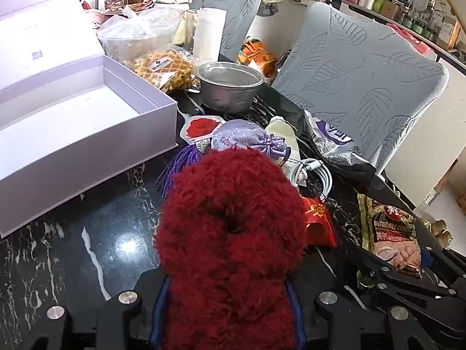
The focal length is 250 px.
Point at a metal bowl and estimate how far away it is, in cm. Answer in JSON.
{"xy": [229, 86], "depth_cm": 30.0}
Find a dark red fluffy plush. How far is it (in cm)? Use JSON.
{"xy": [229, 239], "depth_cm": 8.5}
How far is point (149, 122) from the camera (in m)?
0.233
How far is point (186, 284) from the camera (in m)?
0.080
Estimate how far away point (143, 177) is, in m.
0.246
